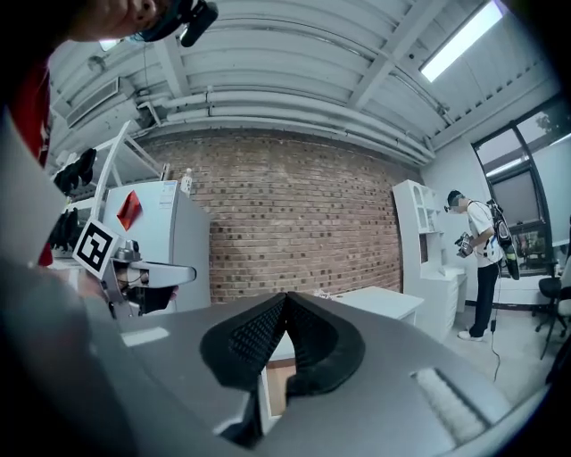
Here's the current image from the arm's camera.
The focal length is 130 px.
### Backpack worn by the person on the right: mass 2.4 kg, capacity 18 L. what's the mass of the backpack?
The backpack's mass is 2.4 kg.

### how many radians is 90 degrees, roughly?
90 degrees is about 1.571 radians.

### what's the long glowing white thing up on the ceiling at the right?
a ceiling light

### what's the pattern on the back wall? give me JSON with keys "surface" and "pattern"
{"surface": "back wall", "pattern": "brick"}

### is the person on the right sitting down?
No, they're standing.

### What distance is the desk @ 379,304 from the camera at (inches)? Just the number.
30.9

